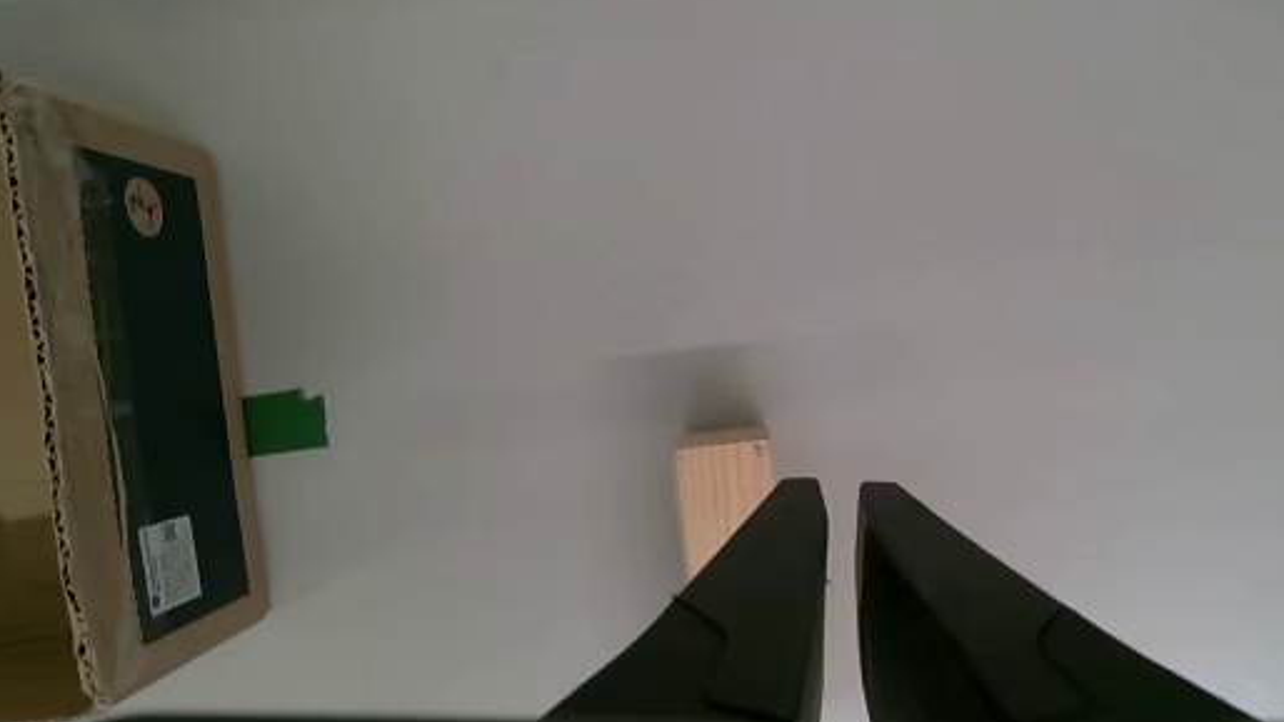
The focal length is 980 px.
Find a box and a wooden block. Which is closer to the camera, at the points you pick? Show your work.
Box: at (96, 490), depth ≈ 29.9 cm
Wooden block: at (723, 465), depth ≈ 35.2 cm
Compare the depths: 29.9 < 35.2
Closer: box
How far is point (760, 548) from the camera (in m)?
0.087
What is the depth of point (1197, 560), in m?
0.417
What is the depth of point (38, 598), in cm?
40.3
